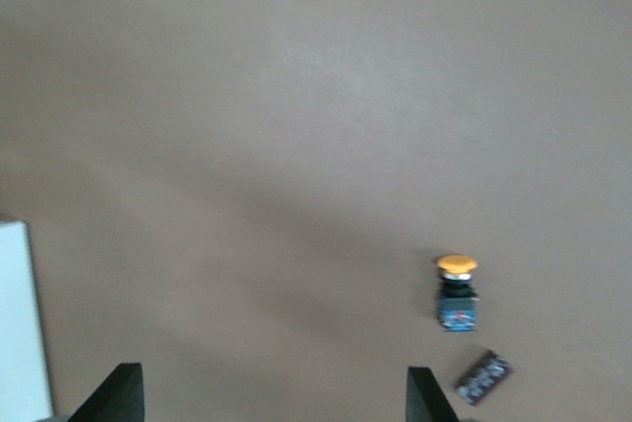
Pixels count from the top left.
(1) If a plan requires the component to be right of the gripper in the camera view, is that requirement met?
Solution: yes
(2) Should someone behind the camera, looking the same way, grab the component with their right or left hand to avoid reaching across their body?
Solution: right
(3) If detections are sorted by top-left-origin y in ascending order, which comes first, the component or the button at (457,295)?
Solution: the button
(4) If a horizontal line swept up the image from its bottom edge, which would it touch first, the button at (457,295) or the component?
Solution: the component
